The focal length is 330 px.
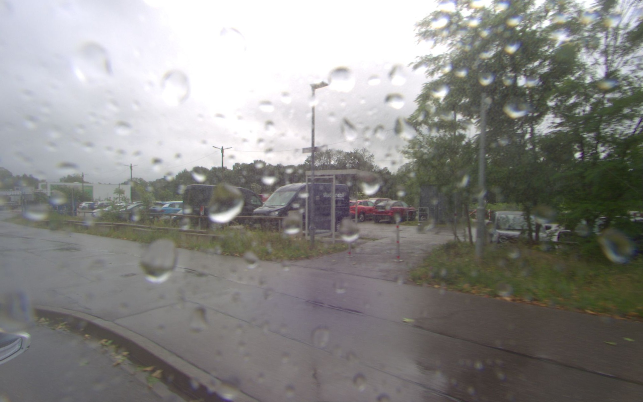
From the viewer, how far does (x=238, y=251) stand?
855 centimetres

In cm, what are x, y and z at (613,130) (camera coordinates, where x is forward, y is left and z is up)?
(670, -593, 151)

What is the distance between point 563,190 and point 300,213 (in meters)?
8.26

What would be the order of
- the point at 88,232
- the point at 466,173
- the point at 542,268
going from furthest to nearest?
the point at 88,232
the point at 466,173
the point at 542,268

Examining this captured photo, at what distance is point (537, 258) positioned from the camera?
6.20m

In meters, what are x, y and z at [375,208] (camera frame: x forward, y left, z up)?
(23.43, -3.83, -0.13)

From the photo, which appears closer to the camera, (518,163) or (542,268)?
(542,268)

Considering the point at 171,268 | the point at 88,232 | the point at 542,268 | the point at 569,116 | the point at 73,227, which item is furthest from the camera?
the point at 73,227

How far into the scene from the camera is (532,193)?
7.93 metres

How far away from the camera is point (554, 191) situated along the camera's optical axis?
27.0ft

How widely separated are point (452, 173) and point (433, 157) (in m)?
1.62

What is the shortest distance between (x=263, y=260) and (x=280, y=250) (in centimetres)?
87

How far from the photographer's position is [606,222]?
698 centimetres

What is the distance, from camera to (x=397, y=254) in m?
9.37

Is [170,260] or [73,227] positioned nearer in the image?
[170,260]

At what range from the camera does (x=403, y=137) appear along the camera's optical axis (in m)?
11.4

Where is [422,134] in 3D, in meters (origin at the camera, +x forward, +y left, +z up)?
(11.03, -3.38, 2.35)

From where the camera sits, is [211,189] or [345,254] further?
[211,189]

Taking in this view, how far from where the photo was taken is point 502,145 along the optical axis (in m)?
8.15

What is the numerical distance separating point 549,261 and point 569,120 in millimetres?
3170

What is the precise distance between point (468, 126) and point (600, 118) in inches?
162

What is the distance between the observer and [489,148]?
794 centimetres

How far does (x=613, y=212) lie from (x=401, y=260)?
425 centimetres
